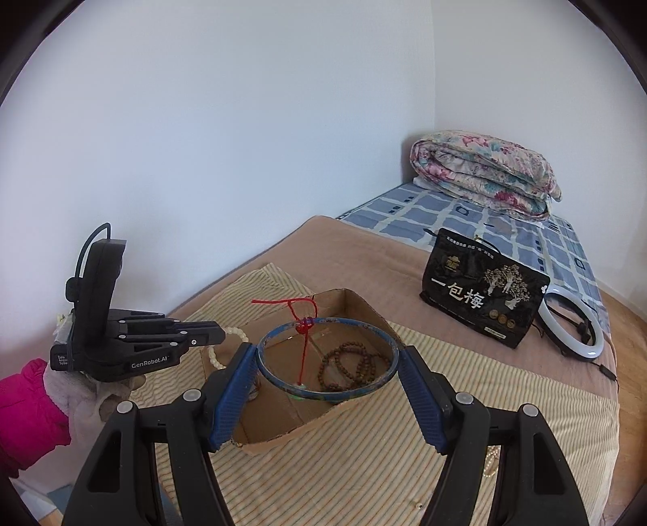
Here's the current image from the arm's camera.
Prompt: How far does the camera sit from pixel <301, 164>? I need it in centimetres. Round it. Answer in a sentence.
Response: Relative to the camera, pixel <301, 164> sits at a depth of 62 centimetres.

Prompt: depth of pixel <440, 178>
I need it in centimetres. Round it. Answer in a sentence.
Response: The distance between the lens and pixel <440, 178> is 99 centimetres.

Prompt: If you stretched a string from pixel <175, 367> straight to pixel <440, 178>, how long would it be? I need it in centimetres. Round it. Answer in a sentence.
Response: distance from pixel <175, 367> to pixel <440, 178> is roughly 119 centimetres

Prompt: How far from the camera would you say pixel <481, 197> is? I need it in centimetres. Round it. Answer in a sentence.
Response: The range from the camera to pixel <481, 197> is 93 centimetres.

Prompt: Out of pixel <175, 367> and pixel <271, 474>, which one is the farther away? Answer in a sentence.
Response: Given pixel <175, 367> and pixel <271, 474>, the farther one from the lens is pixel <175, 367>.

